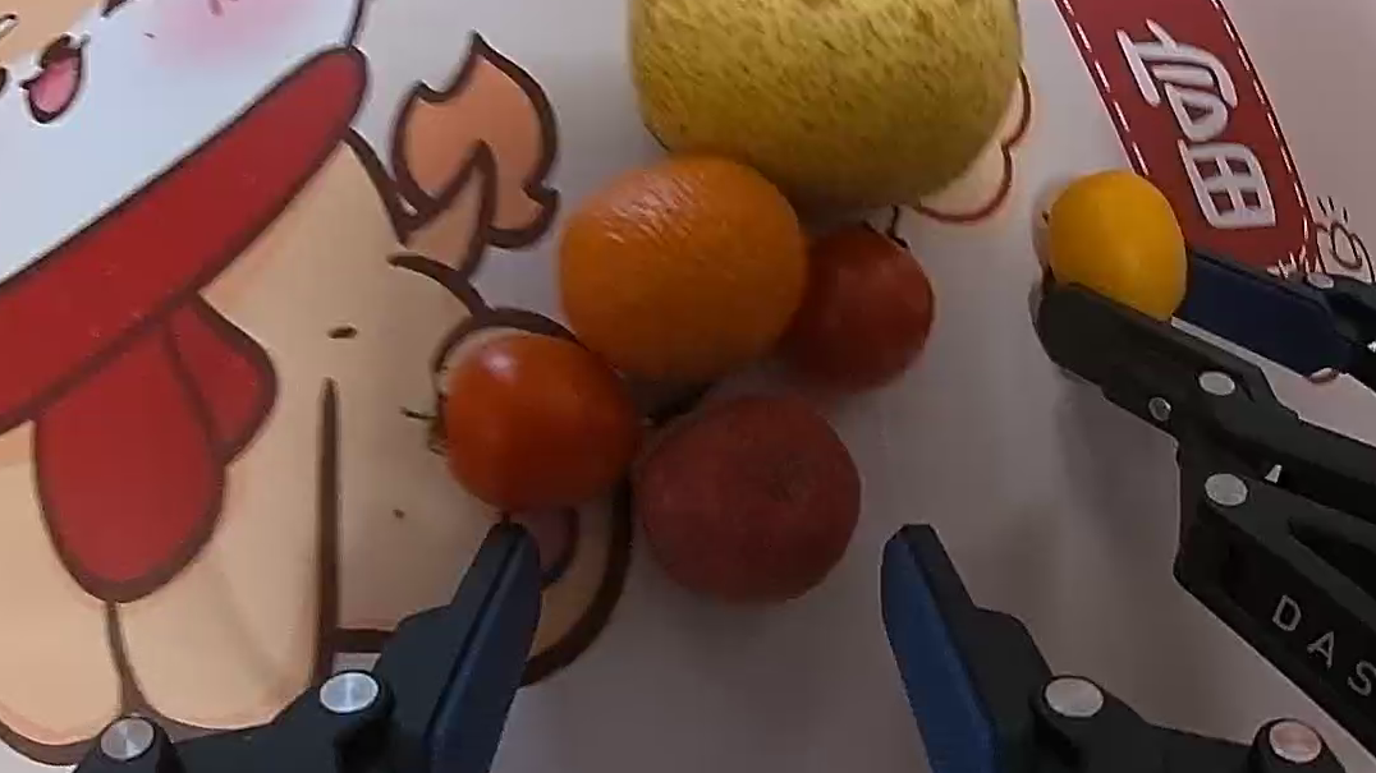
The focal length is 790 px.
Query: Which side is the tomato at (537,423) on compared to the rough red fruit at (751,497) in the image, right or left?
Result: left
Query: Does the tomato at (537,423) measure narrower than 5 centimeters?
Result: yes
Query: Based on the photo, is the rough red fruit at (751,497) too wide to grip with fingers that open to 2 centimeters?
Result: yes
